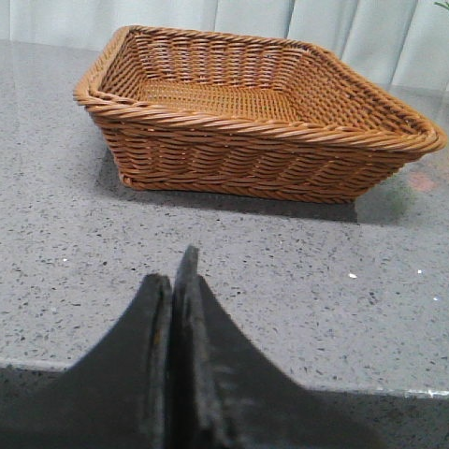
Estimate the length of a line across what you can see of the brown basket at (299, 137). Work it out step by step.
Physical size ≈ 23.2 cm
Opposite edges: (81, 103), (440, 129)
Size in the image = √((440 − 81)² + (129 − 103)²) = 360 px
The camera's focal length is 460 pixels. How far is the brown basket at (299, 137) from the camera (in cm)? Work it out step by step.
Distance = focal length × physical size / size in the image = 460 × 23.2 / 360 = 29.6 cm
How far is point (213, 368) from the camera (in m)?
0.072
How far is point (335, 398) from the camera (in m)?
0.190
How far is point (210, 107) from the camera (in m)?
0.496
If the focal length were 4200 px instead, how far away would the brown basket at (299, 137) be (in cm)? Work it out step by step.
Distance = focal length × physical size / size in the image = 4200 × 23.2 / 360 = 270.7 cm
